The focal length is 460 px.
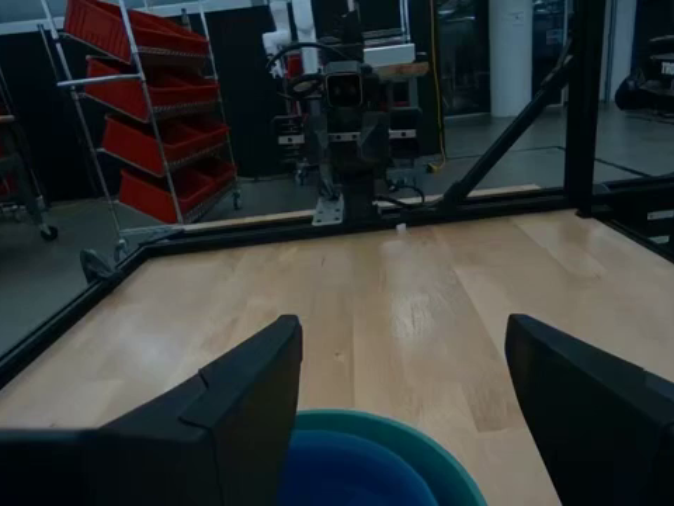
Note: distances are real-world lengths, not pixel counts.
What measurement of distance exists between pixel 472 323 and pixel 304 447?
27.5cm

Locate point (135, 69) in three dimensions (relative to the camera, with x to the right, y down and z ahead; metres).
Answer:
(-1.192, -1.090, 2.786)

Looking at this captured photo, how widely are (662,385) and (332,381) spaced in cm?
34.2

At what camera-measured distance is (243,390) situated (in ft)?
0.225

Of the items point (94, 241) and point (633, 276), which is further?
point (94, 241)

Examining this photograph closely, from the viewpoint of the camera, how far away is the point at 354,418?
21.9 cm

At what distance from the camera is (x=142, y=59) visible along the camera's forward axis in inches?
110.71

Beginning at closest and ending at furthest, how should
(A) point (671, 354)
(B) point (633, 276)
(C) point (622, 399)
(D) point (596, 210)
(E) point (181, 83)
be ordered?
(C) point (622, 399), (A) point (671, 354), (B) point (633, 276), (D) point (596, 210), (E) point (181, 83)

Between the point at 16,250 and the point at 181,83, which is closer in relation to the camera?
the point at 181,83

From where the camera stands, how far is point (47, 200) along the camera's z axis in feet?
15.617

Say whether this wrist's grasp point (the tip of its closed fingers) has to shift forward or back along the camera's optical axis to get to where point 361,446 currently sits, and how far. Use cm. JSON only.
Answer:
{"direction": "forward", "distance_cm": 9.8}

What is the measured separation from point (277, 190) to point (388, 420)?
4.384 metres

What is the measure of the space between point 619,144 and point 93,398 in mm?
4878

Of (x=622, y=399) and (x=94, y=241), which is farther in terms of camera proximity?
(x=94, y=241)

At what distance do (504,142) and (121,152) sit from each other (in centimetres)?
281.4

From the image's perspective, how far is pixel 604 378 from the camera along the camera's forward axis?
0.227 feet

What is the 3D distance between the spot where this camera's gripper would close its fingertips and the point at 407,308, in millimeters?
394

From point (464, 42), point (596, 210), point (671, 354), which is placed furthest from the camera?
point (464, 42)

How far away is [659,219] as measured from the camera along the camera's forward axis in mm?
736

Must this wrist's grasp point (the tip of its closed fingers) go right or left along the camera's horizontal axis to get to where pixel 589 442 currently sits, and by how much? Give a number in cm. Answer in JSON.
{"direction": "right", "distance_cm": 2.4}

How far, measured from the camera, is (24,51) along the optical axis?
4230 millimetres

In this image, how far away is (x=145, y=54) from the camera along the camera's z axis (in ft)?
9.226

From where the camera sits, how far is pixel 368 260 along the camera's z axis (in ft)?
2.112

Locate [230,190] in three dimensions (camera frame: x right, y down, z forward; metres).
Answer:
(-0.885, -0.527, 3.908)

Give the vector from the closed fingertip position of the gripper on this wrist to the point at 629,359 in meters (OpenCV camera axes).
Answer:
(0.227, 0.068, 0.252)

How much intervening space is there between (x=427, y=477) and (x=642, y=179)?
80.8 centimetres

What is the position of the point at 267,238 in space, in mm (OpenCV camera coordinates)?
(-116, -25, 779)
